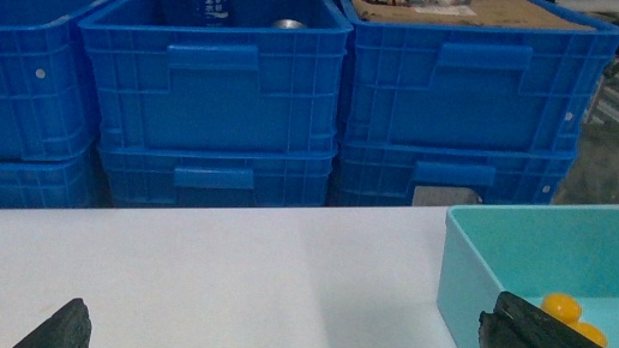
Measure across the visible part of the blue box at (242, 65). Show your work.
Real span ≈ 28.9 cm
Opposite edges: (93, 64), (339, 67)
Span in pixels = sqrt((339 - 93)^2 + (67 - 64)^2) = 246 px
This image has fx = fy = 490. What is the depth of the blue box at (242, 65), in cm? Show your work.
Depth = focal length * real span / span in pixels = 490 * 28.9 / 246 = 57.6 cm
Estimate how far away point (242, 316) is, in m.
0.45
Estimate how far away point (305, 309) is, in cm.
45.5
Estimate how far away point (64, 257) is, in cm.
51.9
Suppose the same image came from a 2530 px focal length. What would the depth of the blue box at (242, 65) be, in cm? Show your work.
Depth = focal length * real span / span in pixels = 2530 * 28.9 / 246 = 297.2 cm
